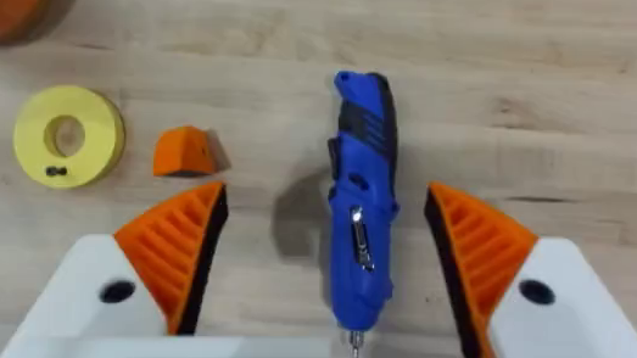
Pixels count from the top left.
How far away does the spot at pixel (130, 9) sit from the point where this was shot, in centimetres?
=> 38.8 centimetres
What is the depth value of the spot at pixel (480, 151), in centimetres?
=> 37.5 centimetres
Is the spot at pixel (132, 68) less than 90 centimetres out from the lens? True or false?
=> true
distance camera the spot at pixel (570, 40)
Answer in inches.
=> 14.7 inches
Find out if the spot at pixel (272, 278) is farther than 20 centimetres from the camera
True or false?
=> true
